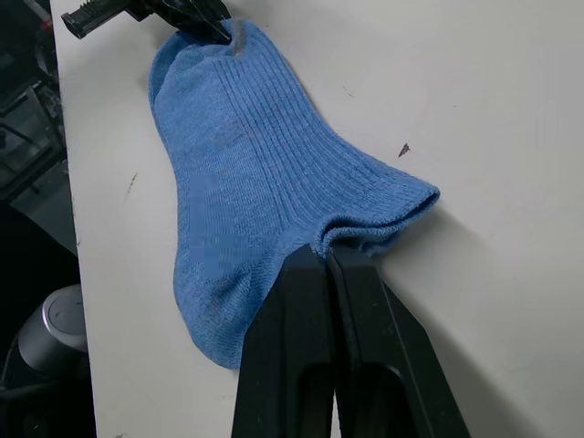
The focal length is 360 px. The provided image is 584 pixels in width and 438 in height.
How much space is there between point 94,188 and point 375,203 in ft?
0.589

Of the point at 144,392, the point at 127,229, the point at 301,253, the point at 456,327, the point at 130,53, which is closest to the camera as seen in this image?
the point at 301,253

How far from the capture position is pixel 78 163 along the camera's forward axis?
9.39 inches

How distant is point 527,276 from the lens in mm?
107

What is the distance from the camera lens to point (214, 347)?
4.47 inches

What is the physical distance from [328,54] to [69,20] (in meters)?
0.160

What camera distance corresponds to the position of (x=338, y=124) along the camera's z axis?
16.4 centimetres

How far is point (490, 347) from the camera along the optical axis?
0.336ft

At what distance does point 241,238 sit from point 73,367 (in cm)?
26.6

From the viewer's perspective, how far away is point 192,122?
0.614 feet

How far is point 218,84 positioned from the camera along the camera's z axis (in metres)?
0.192

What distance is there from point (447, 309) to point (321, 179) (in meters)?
0.062

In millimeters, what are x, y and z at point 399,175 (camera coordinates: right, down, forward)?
(37, -15, 121)

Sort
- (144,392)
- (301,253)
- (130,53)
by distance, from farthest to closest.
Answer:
(130,53), (144,392), (301,253)

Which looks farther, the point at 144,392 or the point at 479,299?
the point at 144,392

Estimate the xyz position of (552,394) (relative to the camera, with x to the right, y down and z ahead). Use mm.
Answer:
(70, 46, 93)

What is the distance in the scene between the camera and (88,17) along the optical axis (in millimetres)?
221

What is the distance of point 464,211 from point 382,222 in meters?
0.036

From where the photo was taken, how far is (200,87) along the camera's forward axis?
198 millimetres

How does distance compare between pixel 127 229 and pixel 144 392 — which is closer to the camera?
pixel 144 392

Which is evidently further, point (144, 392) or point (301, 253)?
point (144, 392)

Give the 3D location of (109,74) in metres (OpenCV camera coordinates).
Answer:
(-0.146, -0.117, 0.286)
